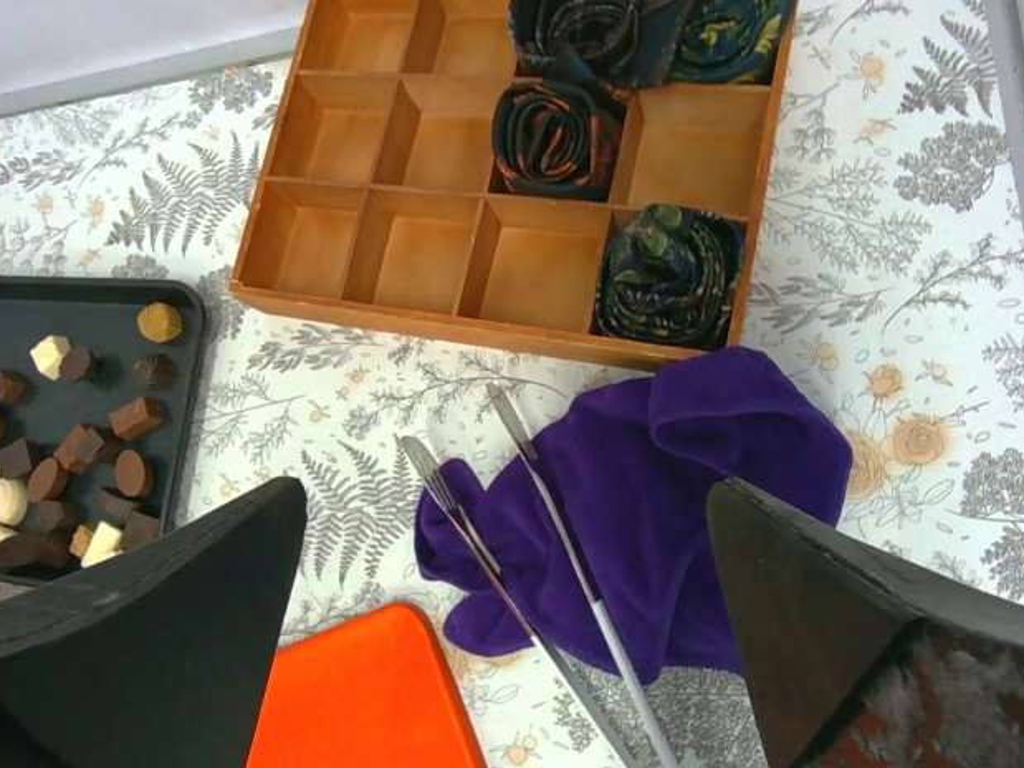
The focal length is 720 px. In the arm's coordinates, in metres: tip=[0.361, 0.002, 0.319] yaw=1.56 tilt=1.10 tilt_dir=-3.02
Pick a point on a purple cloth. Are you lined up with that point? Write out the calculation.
Purple cloth: pixel (695, 426)
Going straight down, the gripper lands at: (633, 533)
Error right in the image ≈ 0.037 m
Error up in the image ≈ 0.056 m
Image right, in the arm's axes = (cos(yaw), sin(yaw)) = (cos(1.56), sin(1.56)) = (0.011, 1.000)
Image up, in the arm's axes = (-sin(yaw), cos(yaw)) = (-1.000, 0.011)
Move = error right × image right + error up × image up = 0.037 × (0.011, 1.000) + 0.056 × (-1.000, 0.011) = (-0.056, 0.038) m
Goal = tip + move = (0.361, 0.002) + (-0.056, 0.038) = (0.305, 0.040) m
Length of the move = √((-0.056)² + 0.038²) = 0.068 m
Lined up (within 0.02 m)? 0.068 ≥ 0.02, so no
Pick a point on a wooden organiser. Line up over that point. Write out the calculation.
Wooden organiser: pixel (392, 244)
Going straight down, the gripper lands at: (633, 533)
Error right in the image ≈ -0.168 m
Error up in the image ≈ 0.211 m
Image right, in the arm's axes = (cos(yaw), sin(yaw)) = (cos(1.56), sin(1.56)) = (0.011, 1.000)
Image up, in the arm's axes = (-sin(yaw), cos(yaw)) = (-1.000, 0.011)
Move = error right × image right + error up × image up = -0.168 × (0.011, 1.000) + 0.211 × (-1.000, 0.011) = (-0.213, -0.166) m
Goal = tip + move = (0.361, 0.002) + (-0.213, -0.166) = (0.148, -0.164) m
Length of the move = √((-0.213)² + (-0.166)²) = 0.270 m
Lined up to begin with (within 0.02 m)? 0.270 ≥ 0.02, so no
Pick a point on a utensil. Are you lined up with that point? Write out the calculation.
Utensil: pixel (500, 401)
Going straight down, the gripper lands at: (633, 533)
Error right in the image ≈ -0.089 m
Error up in the image ≈ 0.091 m
Image right, in the arm's axes = (cos(yaw), sin(yaw)) = (cos(1.56), sin(1.56)) = (0.011, 1.000)
Image up, in the arm's axes = (-sin(yaw), cos(yaw)) = (-1.000, 0.011)
Move = error right × image right + error up × image up = -0.089 × (0.011, 1.000) + 0.091 × (-1.000, 0.011) = (-0.092, -0.088) m
Goal = tip + move = (0.361, 0.002) + (-0.092, -0.088) = (0.269, -0.086) m
Length of the move = √((-0.092)² + (-0.088)²) = 0.127 m
Lined up (within 0.02 m)? 0.127 ≥ 0.02, so no
